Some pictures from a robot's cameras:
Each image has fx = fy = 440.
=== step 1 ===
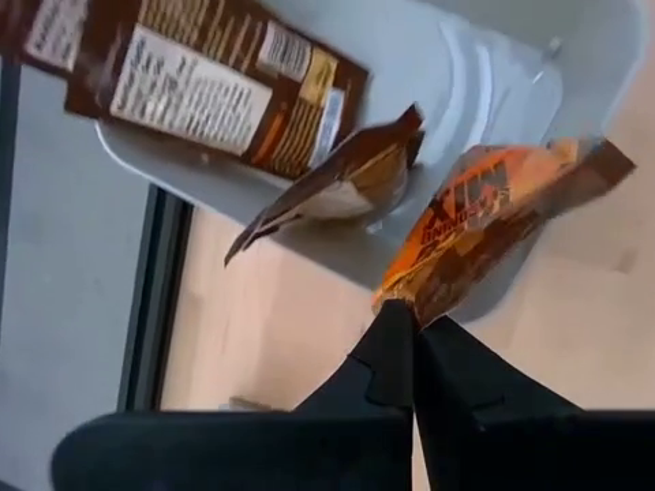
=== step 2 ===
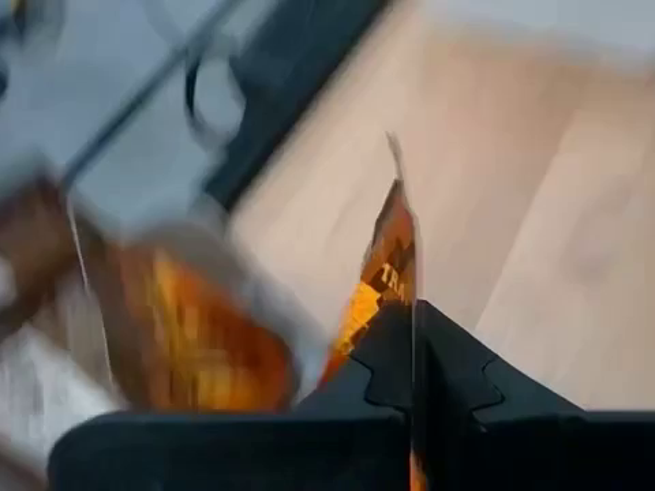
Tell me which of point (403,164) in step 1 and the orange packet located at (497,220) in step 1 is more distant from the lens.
point (403,164) in step 1
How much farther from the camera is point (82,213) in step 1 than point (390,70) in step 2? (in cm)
101.1 cm
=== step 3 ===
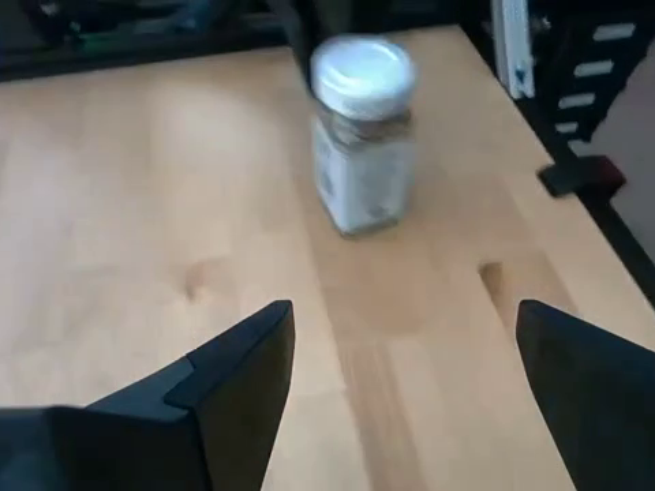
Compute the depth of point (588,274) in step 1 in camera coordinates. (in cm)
22.3 cm
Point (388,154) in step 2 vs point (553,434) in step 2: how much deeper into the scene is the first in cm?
23.9 cm
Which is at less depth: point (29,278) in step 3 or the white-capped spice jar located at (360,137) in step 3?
the white-capped spice jar located at (360,137) in step 3
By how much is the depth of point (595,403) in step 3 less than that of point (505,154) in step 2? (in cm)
19.0 cm
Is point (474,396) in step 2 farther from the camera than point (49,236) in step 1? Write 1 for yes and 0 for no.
0
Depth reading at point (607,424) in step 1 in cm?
3.3 cm
